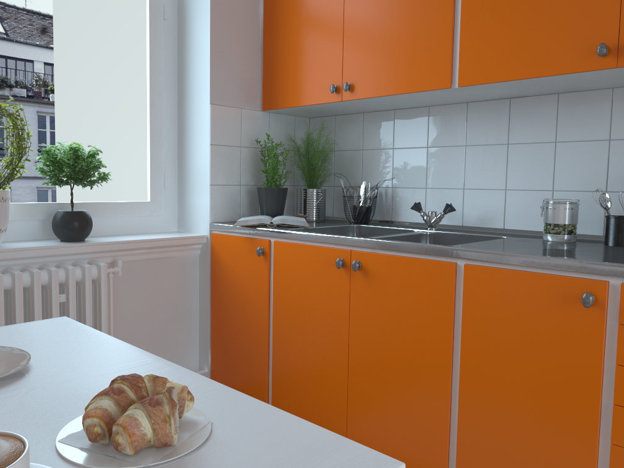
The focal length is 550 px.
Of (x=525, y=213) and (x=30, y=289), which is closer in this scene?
(x=30, y=289)

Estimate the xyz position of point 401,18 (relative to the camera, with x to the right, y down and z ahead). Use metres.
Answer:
(0.35, -0.85, 2.15)

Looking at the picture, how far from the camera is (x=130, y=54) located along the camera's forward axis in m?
2.47

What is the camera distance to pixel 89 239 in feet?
7.49

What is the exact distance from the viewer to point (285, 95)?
2.61 meters

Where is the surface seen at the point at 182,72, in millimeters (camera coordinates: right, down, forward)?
(-632, -790, 2647)

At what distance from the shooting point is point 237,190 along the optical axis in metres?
2.67

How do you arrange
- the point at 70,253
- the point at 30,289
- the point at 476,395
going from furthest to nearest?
the point at 70,253, the point at 30,289, the point at 476,395

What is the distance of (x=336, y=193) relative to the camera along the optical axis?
290 cm

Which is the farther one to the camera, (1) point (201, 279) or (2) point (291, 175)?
(2) point (291, 175)

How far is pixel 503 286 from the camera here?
1.61 meters

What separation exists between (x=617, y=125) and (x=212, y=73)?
1.68 meters

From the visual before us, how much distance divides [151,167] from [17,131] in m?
0.66

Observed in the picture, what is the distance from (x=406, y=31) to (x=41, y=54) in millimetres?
1473

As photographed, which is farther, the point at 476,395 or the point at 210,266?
the point at 210,266

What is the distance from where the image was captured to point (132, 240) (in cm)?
229

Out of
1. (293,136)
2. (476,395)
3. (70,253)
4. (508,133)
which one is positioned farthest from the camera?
(293,136)

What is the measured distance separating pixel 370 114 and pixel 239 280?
1050mm

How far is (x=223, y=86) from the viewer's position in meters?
2.56

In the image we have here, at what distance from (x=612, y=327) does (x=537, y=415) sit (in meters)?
0.33

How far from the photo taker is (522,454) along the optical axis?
63.0 inches

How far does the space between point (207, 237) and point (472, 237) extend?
1.20m

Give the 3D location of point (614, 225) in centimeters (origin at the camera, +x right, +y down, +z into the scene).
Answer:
(99, -3, 182)
